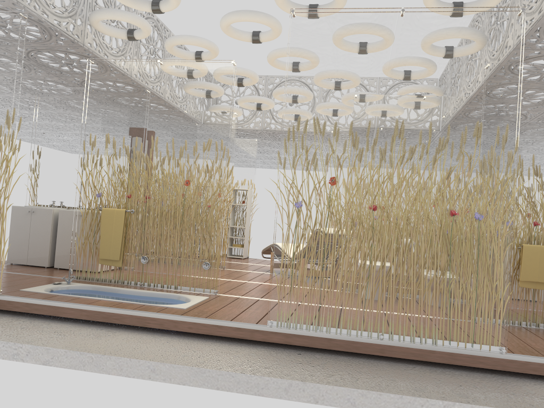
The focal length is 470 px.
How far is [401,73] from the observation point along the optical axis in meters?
3.69

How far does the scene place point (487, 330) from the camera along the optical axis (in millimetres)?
3493

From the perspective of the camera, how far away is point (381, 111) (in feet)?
12.2

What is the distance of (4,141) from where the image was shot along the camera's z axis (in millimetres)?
4293

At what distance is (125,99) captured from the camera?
5463 millimetres

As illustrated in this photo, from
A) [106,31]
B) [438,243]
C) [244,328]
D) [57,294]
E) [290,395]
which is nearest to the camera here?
[290,395]

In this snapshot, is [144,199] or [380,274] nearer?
[380,274]

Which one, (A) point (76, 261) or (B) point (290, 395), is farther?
(A) point (76, 261)

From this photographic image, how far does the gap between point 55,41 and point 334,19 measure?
3592 mm

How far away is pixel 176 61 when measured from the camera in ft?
17.6

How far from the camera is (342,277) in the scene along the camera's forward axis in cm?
370

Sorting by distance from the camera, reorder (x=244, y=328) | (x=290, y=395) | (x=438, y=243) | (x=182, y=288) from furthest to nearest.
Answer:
(x=182, y=288) → (x=244, y=328) → (x=438, y=243) → (x=290, y=395)

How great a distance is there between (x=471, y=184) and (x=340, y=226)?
3.40 feet

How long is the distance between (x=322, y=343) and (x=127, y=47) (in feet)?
16.9

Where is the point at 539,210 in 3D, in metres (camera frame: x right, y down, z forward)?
(2.62, 0.06, 4.62)

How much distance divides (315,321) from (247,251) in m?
6.55

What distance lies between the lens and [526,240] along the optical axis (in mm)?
4630

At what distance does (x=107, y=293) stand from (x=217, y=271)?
1180mm

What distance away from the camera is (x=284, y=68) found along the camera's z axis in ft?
21.8

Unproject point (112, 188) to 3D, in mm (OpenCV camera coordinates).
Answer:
(-1843, -181, 5439)

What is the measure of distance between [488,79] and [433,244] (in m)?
1.32

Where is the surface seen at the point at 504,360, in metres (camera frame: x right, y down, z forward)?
(1.72, 1.16, 3.48)

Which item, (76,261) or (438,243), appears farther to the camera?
(76,261)
